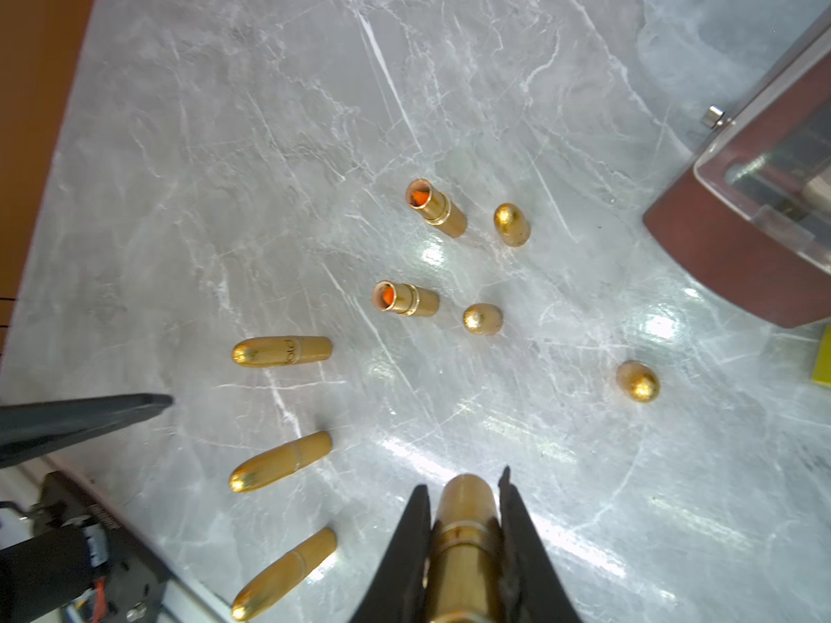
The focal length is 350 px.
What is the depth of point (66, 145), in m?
0.417
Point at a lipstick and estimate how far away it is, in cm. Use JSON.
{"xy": [464, 539], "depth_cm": 7.4}
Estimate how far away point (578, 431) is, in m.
0.212
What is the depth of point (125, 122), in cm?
38.1
